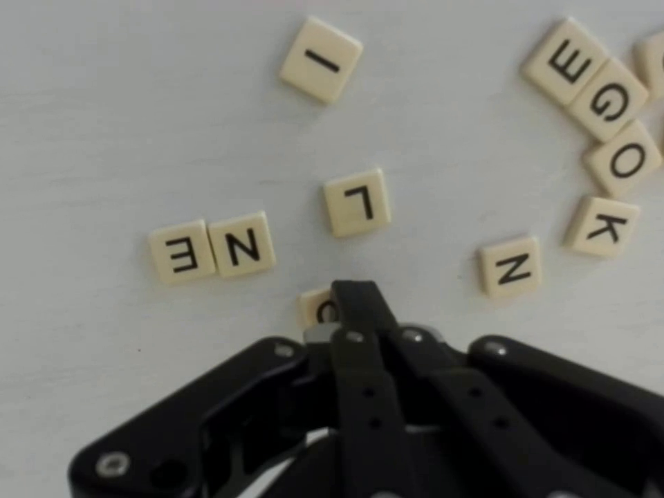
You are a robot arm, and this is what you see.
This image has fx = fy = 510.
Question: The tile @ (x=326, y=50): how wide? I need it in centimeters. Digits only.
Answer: 1.9

